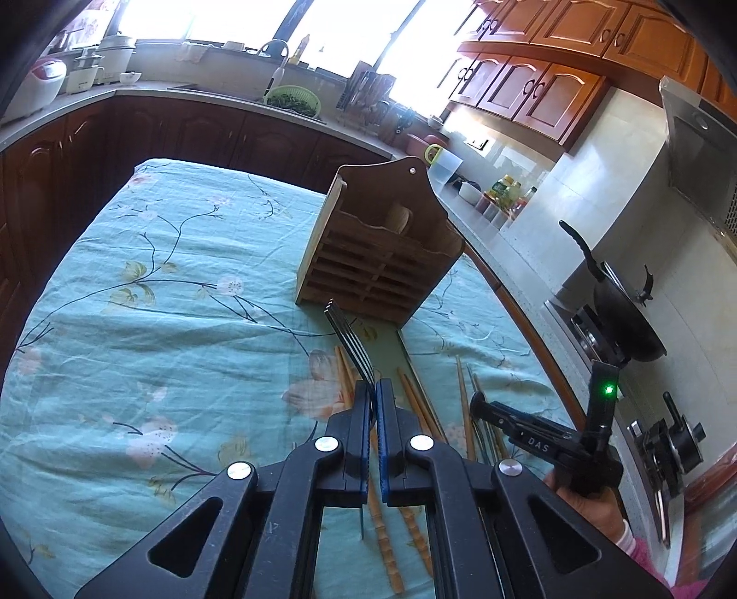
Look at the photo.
Query: how far away is the surface at x=373, y=127 from the camera in this shot
Use centimetres. Tell me briefly.
Result: I'd estimate 143.0 cm.
Query: Which is closer to where the photo was taken from, the surface at x=201, y=138 or the surface at x=474, y=104? Tell me briefly.
Result: The surface at x=201, y=138, it seems.
Query: Tell me the distance from the viewpoint to the surface at x=324, y=556. Use centimetres. Tell me briefly.
Result: Its depth is about 14.2 cm.
